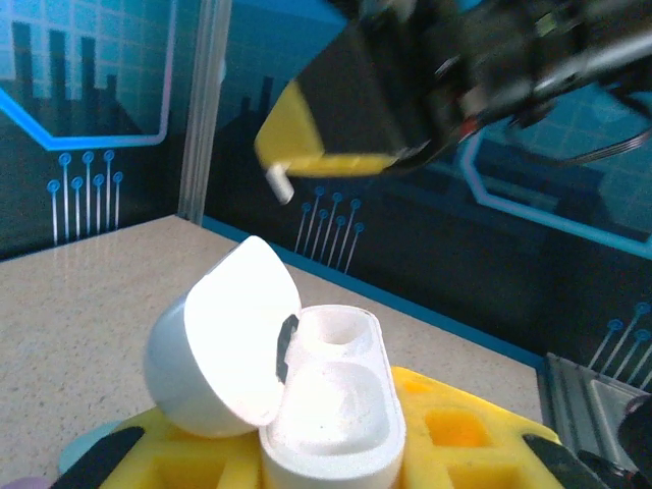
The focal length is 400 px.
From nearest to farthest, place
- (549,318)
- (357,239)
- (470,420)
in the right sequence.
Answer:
(470,420) < (549,318) < (357,239)

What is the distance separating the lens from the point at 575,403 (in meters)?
0.53

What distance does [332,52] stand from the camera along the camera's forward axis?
16.5 centimetres

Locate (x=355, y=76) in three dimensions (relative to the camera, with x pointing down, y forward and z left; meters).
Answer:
(-0.070, 0.165, -0.012)

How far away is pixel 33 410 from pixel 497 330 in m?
0.63

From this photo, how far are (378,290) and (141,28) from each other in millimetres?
583

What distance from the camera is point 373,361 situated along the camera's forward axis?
72 mm

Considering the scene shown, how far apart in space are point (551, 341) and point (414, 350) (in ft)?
0.82

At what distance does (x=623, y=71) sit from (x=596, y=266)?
0.48 m

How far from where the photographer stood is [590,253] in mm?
580

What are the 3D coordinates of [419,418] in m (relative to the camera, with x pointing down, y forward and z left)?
(0.029, 0.066, -0.016)

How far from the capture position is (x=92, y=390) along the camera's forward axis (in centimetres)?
37.3

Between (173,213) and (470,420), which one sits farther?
(173,213)

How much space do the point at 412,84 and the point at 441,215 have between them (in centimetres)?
50.9

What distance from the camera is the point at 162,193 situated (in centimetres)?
78.0

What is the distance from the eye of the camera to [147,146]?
0.71 metres

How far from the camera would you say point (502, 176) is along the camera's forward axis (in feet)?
1.98

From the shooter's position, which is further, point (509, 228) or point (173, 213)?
point (173, 213)

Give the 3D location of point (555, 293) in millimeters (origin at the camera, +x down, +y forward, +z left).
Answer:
(78, 613, -358)

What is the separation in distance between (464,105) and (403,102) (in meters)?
0.03

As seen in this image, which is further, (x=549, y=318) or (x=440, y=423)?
(x=549, y=318)

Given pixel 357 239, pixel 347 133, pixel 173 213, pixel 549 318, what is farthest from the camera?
pixel 173 213

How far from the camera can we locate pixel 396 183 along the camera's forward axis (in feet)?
2.20
